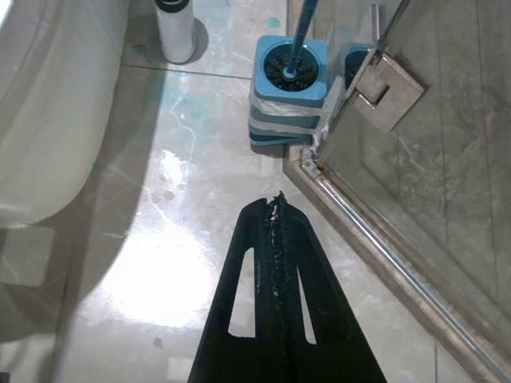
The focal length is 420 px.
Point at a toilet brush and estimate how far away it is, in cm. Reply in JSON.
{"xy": [301, 29], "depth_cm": 50.5}
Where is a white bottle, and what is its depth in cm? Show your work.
Location: (176, 29)
Endpoints: (159, 33), (194, 28)
Span in the image = sqrt((194 - 159)^2 + (33 - 28)^2) = 35 px
Real span ≈ 5.9 cm
Distance from the camera = focal length * real span / span in the image = 420 * 5.9 / 35 = 70.8 cm
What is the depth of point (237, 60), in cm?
78.6
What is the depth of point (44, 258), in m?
0.668
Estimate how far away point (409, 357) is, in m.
0.664
